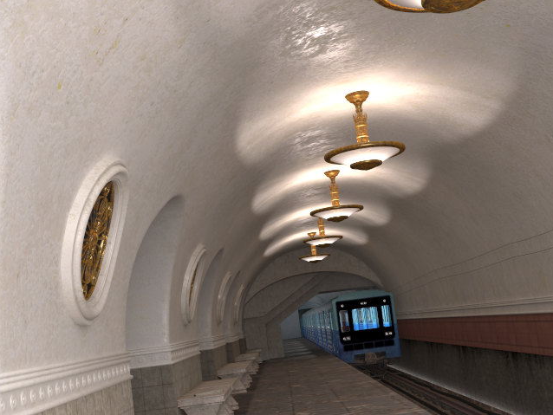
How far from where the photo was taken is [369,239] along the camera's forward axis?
23.0 meters

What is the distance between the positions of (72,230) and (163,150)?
1.98 m

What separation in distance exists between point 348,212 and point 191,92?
25.9ft

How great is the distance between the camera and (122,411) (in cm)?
660

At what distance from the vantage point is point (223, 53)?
6369 mm

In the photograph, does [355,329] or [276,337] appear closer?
[355,329]

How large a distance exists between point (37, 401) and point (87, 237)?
1414 mm

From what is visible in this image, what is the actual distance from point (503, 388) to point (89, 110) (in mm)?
12365

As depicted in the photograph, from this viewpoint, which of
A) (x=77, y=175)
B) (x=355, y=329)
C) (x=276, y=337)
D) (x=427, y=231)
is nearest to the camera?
(x=77, y=175)

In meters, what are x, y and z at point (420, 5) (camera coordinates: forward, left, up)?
(4.80, -0.89, 1.25)

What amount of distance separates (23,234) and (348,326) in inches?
886

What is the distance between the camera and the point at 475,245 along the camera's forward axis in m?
14.6

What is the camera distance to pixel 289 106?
9218 millimetres

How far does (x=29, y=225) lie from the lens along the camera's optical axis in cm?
435

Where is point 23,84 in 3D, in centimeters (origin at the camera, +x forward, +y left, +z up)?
(379, 120, 58)

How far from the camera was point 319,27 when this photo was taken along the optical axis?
708cm

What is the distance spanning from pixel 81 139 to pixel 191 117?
2.27 meters

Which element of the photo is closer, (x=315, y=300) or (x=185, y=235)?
(x=185, y=235)

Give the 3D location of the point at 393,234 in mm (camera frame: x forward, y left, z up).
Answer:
(20095, -3092, -707)

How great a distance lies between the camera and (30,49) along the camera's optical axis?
3.71 meters

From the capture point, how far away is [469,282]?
53.0 feet

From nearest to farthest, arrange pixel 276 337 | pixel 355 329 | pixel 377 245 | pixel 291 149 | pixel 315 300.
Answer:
pixel 291 149 < pixel 377 245 < pixel 355 329 < pixel 276 337 < pixel 315 300

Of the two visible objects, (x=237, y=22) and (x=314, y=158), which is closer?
(x=237, y=22)
